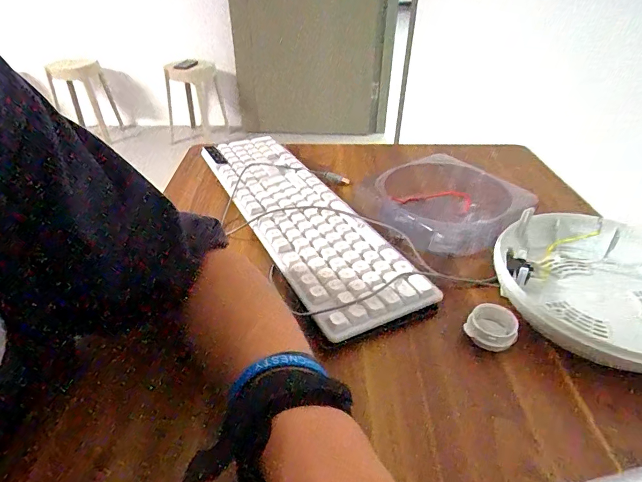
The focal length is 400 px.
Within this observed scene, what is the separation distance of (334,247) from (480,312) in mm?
157

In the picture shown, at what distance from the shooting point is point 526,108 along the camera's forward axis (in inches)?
23.62

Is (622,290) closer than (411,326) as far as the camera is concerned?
No

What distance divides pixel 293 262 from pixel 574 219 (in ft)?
1.03

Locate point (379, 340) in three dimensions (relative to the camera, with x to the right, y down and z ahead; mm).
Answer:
(51, 87, 352)

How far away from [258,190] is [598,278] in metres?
0.40

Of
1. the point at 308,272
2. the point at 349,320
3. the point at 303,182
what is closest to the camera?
the point at 349,320

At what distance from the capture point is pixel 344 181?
580 mm

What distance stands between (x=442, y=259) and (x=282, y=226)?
0.19 metres

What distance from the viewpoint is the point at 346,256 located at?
1.363 ft

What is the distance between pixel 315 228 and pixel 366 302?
128mm

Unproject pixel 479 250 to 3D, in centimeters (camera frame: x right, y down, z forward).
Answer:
(17.6, 1.1, 44.2)

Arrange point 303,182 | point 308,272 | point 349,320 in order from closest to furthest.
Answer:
point 349,320, point 308,272, point 303,182

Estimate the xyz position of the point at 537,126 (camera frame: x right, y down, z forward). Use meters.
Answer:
(0.358, -0.190, 0.661)

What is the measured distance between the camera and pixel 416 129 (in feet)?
2.64

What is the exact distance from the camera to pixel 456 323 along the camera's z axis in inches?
14.30

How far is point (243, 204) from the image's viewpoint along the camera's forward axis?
1.654 ft

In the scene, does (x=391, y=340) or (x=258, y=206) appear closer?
(x=391, y=340)

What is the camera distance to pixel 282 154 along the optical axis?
24.32 inches

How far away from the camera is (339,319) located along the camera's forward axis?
34.5 centimetres

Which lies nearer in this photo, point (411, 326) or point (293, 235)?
point (411, 326)

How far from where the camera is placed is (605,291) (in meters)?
0.40

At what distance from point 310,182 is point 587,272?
1.112ft
